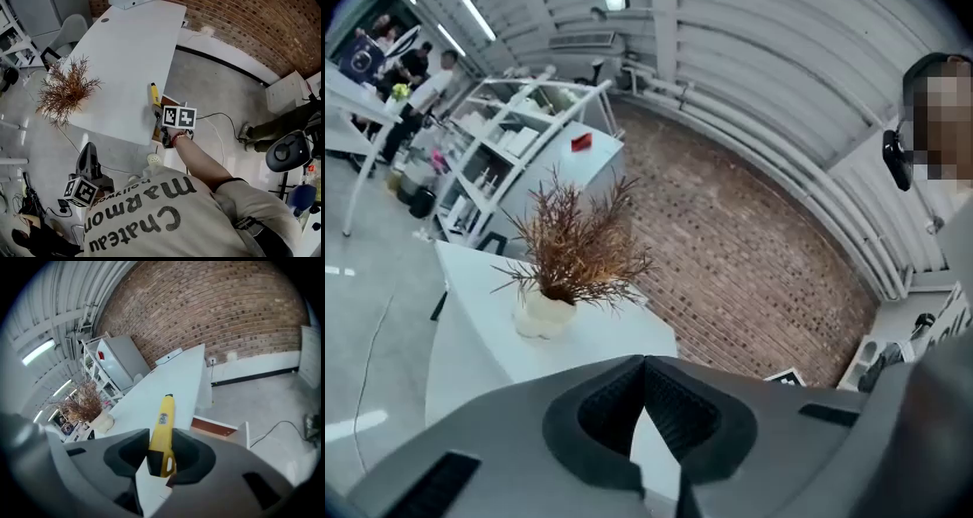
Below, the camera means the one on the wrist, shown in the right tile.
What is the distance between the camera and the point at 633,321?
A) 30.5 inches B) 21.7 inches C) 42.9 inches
A
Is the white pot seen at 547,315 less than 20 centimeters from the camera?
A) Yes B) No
B
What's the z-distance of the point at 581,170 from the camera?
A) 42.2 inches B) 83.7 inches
A
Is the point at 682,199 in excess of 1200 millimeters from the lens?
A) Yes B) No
A
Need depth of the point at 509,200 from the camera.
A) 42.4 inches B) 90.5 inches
A
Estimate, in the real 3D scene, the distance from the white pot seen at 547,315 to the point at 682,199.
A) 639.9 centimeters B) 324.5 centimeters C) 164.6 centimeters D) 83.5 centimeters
C
